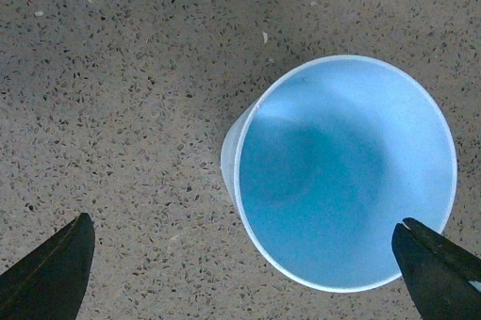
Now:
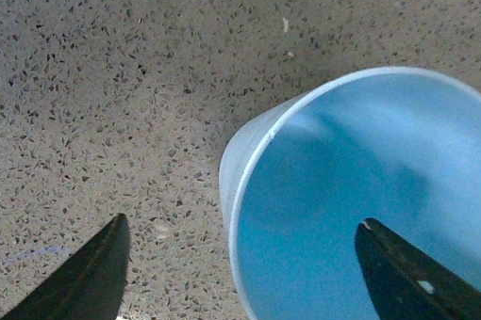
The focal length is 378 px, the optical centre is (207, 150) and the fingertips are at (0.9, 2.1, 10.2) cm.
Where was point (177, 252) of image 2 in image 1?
[190, 231]
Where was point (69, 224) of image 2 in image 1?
[98, 213]
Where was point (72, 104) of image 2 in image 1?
[95, 112]
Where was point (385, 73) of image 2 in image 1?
[332, 64]
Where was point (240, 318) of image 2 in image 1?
[248, 285]
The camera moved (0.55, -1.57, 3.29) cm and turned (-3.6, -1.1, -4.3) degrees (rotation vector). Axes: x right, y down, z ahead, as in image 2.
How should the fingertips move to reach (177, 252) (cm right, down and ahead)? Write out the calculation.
Same point in image 1: (190, 231)
Lens distortion: small
Without the rotation = (190, 231) rotated by (3.6, 1.1, 4.3) degrees = (192, 205)
Shift in y = 205 - 252 = -47 px
Pixels from centre = 205 - 150 = 55 px
Depth = (focal length * move down - pixels from centre * move ahead) / shift = (378 * (-1.57) - 55 * 3.29) / (-47) = (-593.46 - 180.95) / (-47) = -774.41 / (-47) = 16.5 cm
Right of the camera = (x - centre x) * depth / focal length = (177 - 207) * 16.5 / 378 = -1.3 cm
Down from the camera = (y - centre y) * depth / focal length = (252 - 150) * 16.5 / 378 = 4.5 cm
Offset = (right, down, depth) - fingertips = (-1.3, 4.5, 16.5) - (0.9, 2.1, 10.2) = (-2.2, 2.4, 6.3) cm
Between the fingers? no
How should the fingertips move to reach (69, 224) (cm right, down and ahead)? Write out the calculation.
Same point in image 1: (98, 213)
Lens distortion: small
Without the rotation = (98, 213) rotated by (3.6, 1.1, 4.3) degrees = (103, 181)
Shift in y = 181 - 224 = -43 px
Pixels from centre = 181 - 150 = 31 px
Depth = (focal length * move down - pixels from centre * move ahead) / shift = (378 * (-1.57) - 31 * 3.29) / (-43) = (-593.46 - 101.99) / (-43) = -695.45 / (-43) = 16.2 cm
Right of the camera = (x - centre x) * depth / focal length = (69 - 207) * 16.2 / 378 = -5.9 cm
Down from the camera = (y - centre y) * depth / focal length = (224 - 150) * 16.2 / 378 = 3.2 cm
Offset = (right, down, depth) - fingertips = (-5.9, 3.2, 16.2) - (0.9, 2.1, 10.2) = (-6.8, 1.1, 6.0) cm
Between the fingers? no
